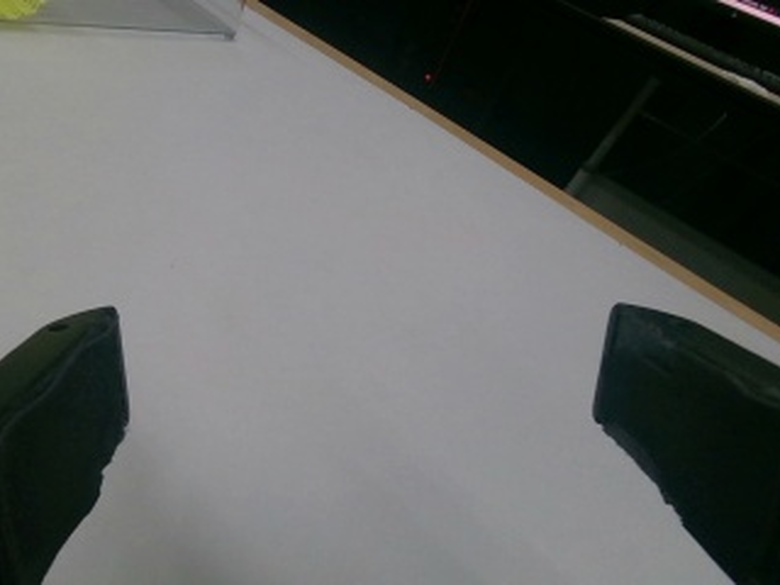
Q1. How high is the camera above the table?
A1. It's 13.7 cm up.

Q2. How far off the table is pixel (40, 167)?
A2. It's 0.0 cm up.

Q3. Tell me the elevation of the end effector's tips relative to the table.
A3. I'd estimate 6.7 cm.

